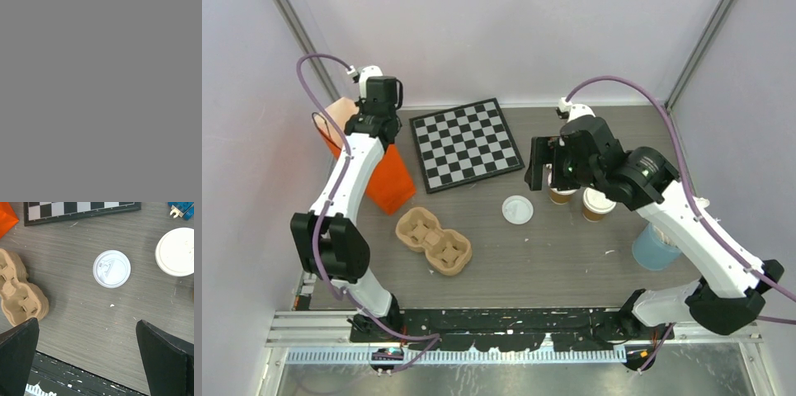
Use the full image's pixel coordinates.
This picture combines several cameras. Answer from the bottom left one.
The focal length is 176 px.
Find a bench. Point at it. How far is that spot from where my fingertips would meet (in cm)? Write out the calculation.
Where the fingertips would meet: pixel (86, 322), depth ≈ 14.9 cm
Bench: pixel (82, 323), depth ≈ 47.6 cm
Ahead = object depth - fingertip depth = 47.6 - 14.9 = 32.7 cm
Right of the fingertips ≈ -1.7 cm
Down from the fingertips ≈ 4.3 cm
Total distance = √(ahead² + right² + down²) = √(32.7² + (-1.7)² + 4.3²) = 33.0 cm
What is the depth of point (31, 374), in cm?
51.8
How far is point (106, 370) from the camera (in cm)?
46.3
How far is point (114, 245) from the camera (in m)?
0.45
